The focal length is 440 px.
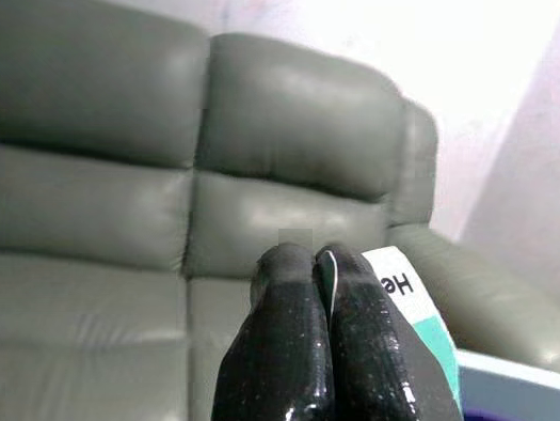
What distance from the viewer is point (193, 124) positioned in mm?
979

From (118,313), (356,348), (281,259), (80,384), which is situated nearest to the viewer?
(356,348)

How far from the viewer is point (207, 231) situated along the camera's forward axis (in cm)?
97.9

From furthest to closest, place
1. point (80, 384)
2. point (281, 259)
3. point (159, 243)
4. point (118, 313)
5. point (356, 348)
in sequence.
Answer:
point (159, 243) > point (118, 313) > point (80, 384) > point (281, 259) > point (356, 348)

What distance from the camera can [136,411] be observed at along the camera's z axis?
58.8 centimetres

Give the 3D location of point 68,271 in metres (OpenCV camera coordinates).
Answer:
(-0.420, 0.123, 0.853)

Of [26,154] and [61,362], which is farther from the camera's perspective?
[26,154]

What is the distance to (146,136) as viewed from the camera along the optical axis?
37.13 inches

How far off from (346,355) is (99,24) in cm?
103.1

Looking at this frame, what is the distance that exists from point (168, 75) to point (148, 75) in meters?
0.04

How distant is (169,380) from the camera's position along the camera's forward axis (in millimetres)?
652

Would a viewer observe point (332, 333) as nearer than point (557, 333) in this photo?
Yes

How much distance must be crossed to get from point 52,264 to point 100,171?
8.58 inches

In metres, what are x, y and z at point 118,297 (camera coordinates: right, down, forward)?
(-0.308, 0.167, 0.818)

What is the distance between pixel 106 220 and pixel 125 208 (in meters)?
0.05

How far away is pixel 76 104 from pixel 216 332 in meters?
0.55

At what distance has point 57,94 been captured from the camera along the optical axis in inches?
35.01

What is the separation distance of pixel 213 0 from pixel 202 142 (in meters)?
0.44

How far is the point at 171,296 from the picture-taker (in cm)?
86.5

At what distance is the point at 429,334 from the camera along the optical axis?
108 millimetres

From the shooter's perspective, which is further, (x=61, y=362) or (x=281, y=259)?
(x=61, y=362)

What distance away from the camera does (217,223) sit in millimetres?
982

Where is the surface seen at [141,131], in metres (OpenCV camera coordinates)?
(-0.299, -0.168, 0.938)
